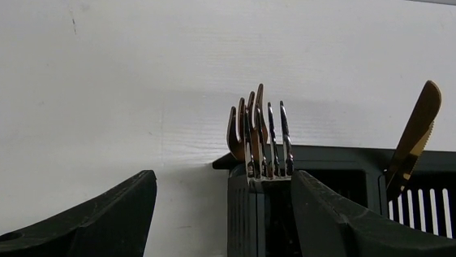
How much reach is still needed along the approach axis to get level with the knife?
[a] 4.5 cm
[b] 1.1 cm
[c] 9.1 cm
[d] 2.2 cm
[a]

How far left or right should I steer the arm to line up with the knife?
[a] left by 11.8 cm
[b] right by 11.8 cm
[b]

